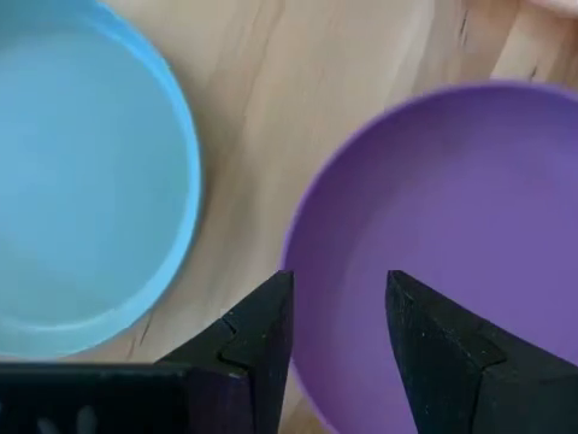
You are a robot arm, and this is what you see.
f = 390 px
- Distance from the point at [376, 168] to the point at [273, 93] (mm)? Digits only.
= 65
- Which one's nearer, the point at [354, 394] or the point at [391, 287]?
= point at [391, 287]
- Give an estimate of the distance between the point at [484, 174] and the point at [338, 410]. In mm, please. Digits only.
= 139
